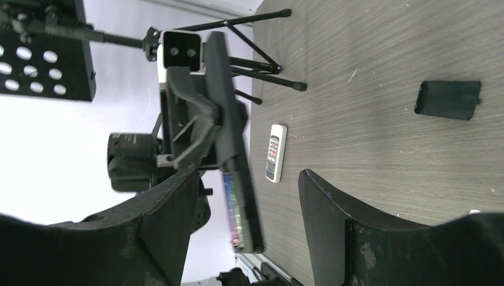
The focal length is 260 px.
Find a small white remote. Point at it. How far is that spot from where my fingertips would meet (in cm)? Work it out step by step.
Where the fingertips would meet: at (248, 173), depth ≈ 14.9 cm
Small white remote: at (279, 129), depth ≈ 59.2 cm
Ahead = object depth - fingertip depth = 59.2 - 14.9 = 44.3 cm
Right of the fingertips ≈ 6.2 cm
Down from the fingertips ≈ -4.9 cm
Distance = sqrt(ahead^2 + right^2 + down^2) = sqrt(44.3^2 + 6.2^2 + (-4.9)^2) = 45.0 cm
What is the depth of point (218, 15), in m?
0.850
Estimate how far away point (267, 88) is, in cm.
69.3
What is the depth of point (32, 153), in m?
0.638
